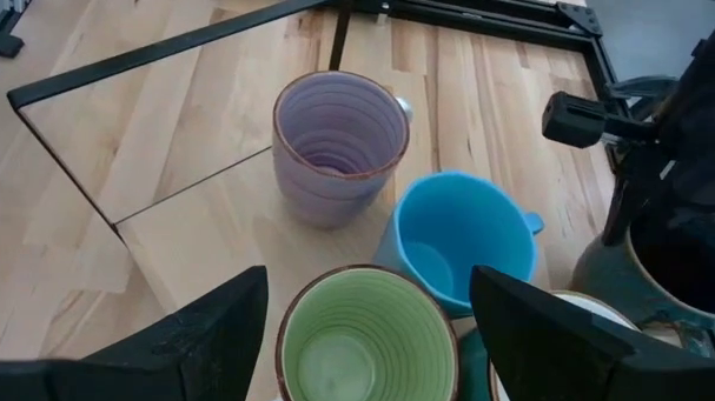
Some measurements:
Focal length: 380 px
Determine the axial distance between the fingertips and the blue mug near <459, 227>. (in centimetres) Around 16.4 centimetres.
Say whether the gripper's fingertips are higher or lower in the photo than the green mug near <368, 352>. Higher.
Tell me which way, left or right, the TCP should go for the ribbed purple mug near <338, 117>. Left.
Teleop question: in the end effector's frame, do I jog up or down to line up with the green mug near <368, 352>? Down.
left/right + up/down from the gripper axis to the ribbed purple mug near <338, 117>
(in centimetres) Left 1.0 centimetres, up 2.3 centimetres.
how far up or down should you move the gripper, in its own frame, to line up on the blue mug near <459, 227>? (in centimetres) Down 5.3 centimetres.
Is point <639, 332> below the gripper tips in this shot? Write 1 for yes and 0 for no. 1.
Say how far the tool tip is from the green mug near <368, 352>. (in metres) Around 0.185 metres.
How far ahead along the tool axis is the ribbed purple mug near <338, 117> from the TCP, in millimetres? Around 199 millimetres.
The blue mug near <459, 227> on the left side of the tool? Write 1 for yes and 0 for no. 0
